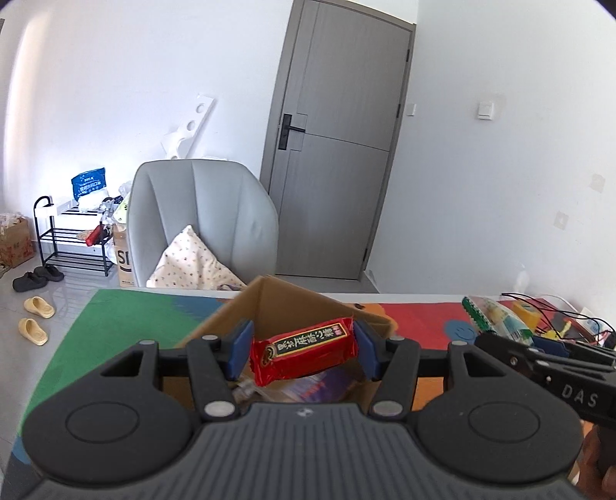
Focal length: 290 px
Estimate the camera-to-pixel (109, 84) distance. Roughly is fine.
Approx. 4 feet.

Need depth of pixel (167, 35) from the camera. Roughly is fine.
Approx. 4 feet.

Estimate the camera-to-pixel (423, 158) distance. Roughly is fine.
Approx. 5 feet.

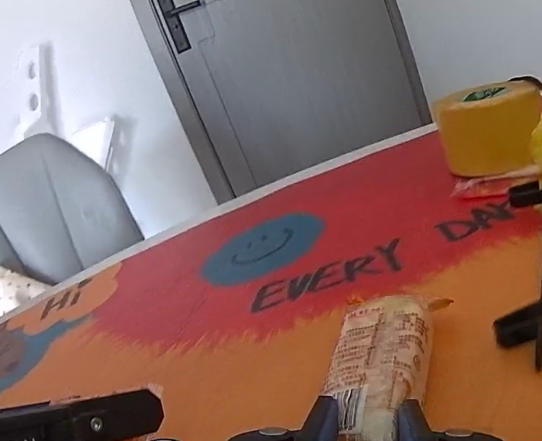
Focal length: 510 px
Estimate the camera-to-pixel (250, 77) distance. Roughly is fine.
Approx. 6 feet.

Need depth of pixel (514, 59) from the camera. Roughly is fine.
Approx. 3 feet.

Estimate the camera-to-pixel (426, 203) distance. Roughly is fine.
Approx. 1 foot.

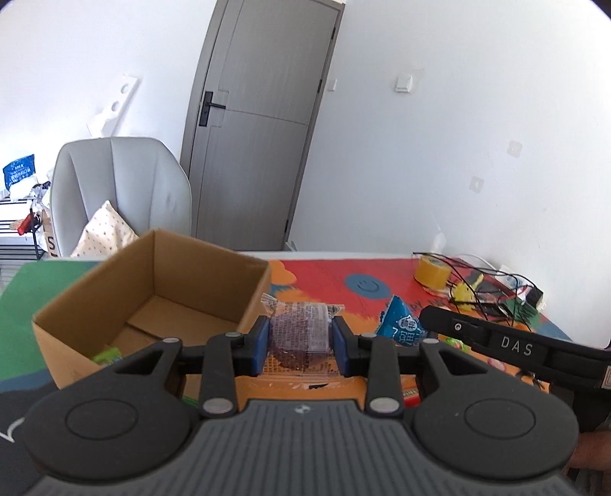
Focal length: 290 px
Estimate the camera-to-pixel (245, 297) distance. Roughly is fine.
Approx. 1 foot.

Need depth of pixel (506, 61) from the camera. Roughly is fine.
Approx. 2 feet.

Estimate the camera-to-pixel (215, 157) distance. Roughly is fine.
Approx. 6 feet.

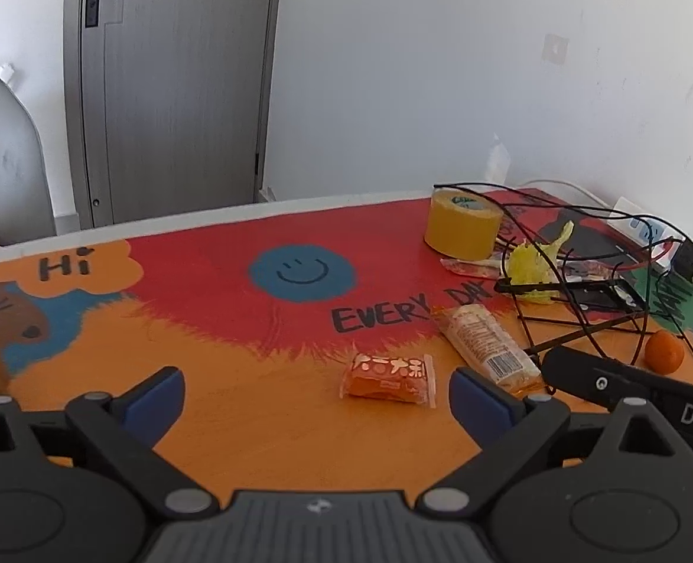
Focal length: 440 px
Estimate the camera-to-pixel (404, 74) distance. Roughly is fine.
Approx. 3 feet.

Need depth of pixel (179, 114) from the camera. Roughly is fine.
Approx. 5 feet.

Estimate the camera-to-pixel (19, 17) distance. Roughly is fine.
Approx. 3 feet.

